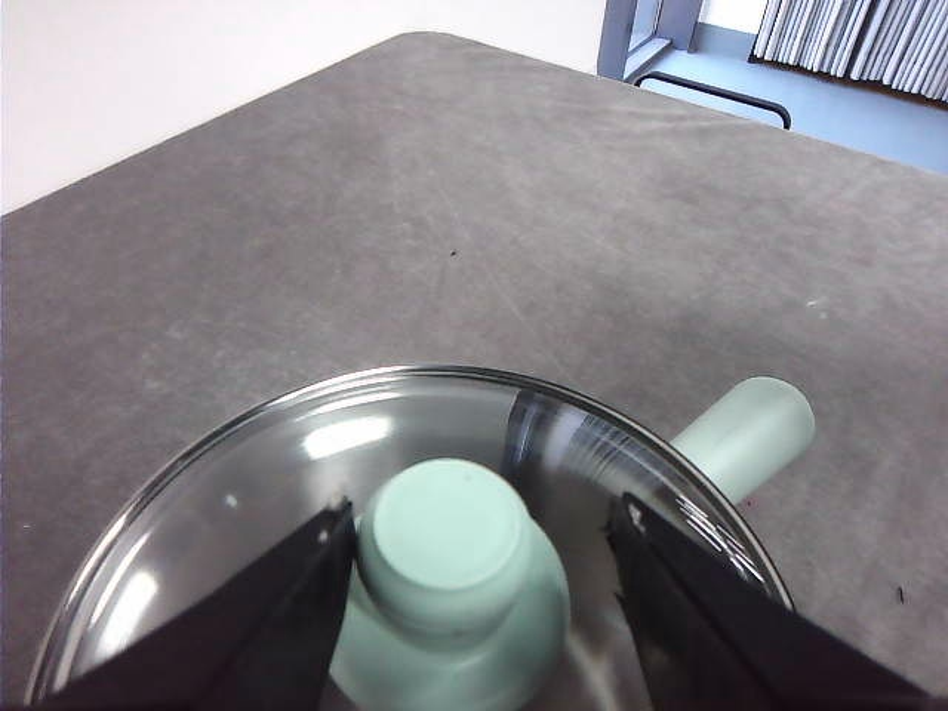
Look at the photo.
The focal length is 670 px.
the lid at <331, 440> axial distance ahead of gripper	6.2 cm
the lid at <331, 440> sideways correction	left by 4.4 cm
